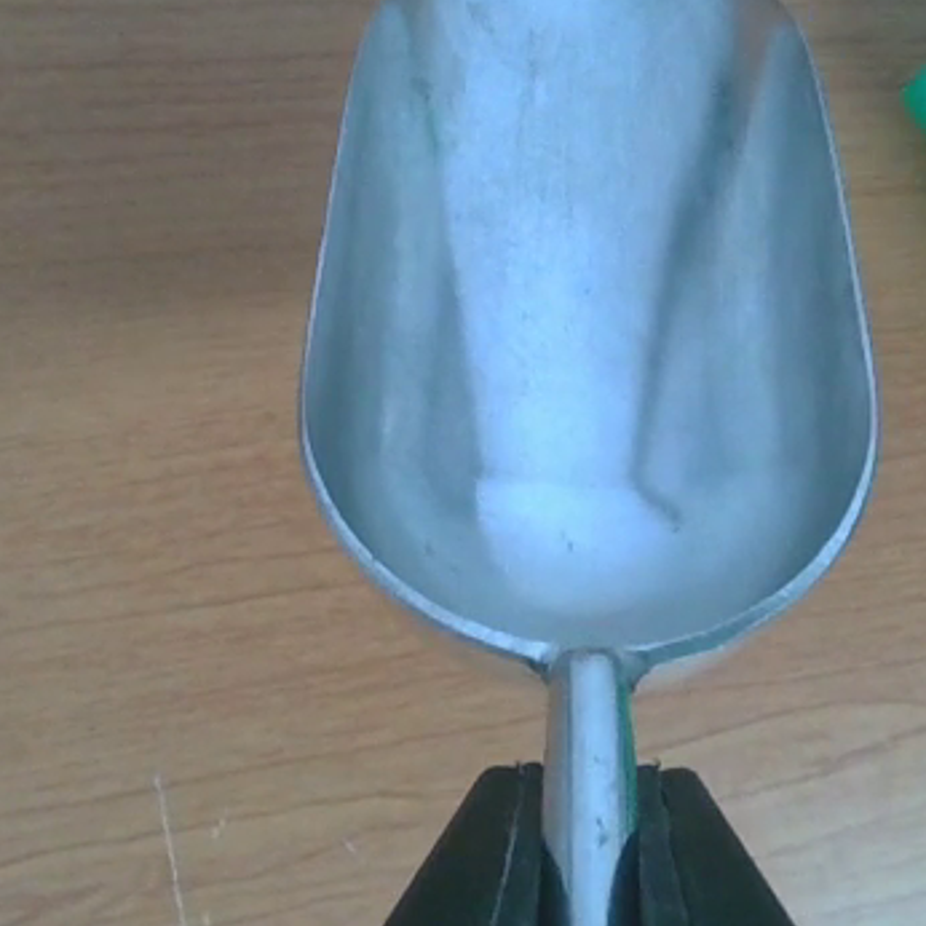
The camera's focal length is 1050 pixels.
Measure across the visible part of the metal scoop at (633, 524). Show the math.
True span ≈ 4.8 cm
Edges: (330, 524), (852, 524)
Apparent span = 852 − 330 = 522 px
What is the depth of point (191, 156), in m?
0.183
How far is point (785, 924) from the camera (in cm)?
6.5
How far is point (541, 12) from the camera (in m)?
0.127
